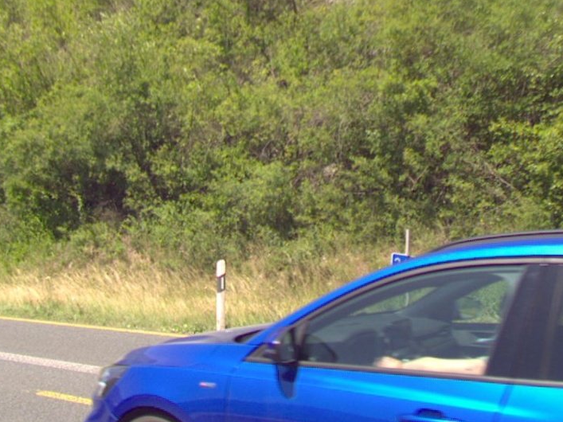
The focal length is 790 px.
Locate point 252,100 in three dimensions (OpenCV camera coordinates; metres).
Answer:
(-0.62, -2.17, 16.23)

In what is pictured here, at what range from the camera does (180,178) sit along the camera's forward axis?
16896 mm

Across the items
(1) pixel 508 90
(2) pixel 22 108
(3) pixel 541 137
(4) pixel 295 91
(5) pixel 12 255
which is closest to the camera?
(3) pixel 541 137

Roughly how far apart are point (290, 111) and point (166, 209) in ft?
12.1

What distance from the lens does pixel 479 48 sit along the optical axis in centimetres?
1324

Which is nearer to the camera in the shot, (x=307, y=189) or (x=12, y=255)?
(x=307, y=189)

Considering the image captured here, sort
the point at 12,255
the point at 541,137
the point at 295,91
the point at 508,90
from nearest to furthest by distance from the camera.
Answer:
the point at 541,137, the point at 508,90, the point at 295,91, the point at 12,255

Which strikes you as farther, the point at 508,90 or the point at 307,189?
the point at 307,189

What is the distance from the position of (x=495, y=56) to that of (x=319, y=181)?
4.44 metres

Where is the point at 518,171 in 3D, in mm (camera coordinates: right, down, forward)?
(3628, -591, 12823)

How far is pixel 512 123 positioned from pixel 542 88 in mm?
1404

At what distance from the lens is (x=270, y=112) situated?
1626 cm

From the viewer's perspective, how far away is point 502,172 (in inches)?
516

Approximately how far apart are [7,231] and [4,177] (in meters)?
1.51

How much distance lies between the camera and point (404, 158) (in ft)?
45.5

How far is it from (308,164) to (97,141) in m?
4.84

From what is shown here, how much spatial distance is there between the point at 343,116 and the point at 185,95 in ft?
14.4

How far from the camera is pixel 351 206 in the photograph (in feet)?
47.7

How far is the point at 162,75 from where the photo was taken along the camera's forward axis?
57.1 ft

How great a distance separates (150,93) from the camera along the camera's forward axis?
54.3 feet

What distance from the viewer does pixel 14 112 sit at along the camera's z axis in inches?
810

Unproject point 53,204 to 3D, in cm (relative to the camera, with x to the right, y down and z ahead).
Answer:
(-550, -16, 1872)
